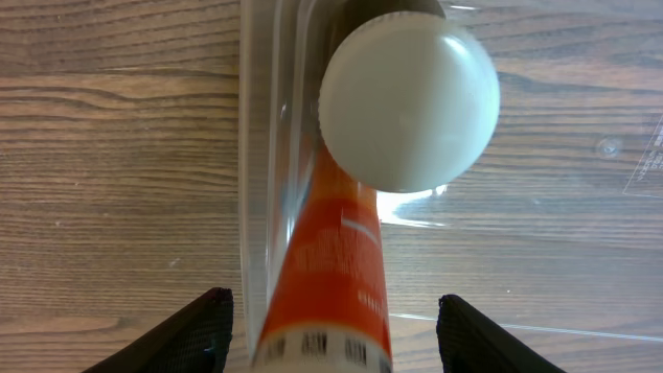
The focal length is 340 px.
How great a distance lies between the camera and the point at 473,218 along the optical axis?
19.1cm

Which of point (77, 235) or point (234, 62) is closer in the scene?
point (234, 62)

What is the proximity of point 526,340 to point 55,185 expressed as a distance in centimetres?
31.2

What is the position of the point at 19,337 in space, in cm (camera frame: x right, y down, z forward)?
(-22.7, 11.0, 24.7)

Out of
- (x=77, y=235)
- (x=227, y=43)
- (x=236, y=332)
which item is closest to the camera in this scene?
(x=227, y=43)

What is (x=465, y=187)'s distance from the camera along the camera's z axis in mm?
183

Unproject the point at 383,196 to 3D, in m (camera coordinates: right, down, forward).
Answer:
(0.028, 0.006, 0.187)

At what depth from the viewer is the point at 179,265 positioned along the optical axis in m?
0.213

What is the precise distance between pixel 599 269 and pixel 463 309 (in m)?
0.179

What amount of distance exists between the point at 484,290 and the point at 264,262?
0.139 metres

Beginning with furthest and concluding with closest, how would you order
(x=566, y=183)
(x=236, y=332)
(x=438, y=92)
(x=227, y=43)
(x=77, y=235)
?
(x=236, y=332) → (x=77, y=235) → (x=566, y=183) → (x=227, y=43) → (x=438, y=92)

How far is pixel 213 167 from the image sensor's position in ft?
0.603

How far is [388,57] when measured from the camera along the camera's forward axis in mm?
49

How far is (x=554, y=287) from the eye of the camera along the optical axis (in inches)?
8.24

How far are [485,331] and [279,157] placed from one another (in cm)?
13.3

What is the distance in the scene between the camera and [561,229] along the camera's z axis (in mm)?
191

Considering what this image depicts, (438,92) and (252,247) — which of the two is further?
(252,247)

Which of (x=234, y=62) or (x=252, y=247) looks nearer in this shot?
(x=234, y=62)

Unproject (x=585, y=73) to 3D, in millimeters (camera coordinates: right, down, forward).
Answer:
(118, -53, 156)

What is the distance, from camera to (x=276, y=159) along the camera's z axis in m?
0.180

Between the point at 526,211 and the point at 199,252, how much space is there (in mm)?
193

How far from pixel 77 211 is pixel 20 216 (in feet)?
0.121

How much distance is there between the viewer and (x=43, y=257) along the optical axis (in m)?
0.215
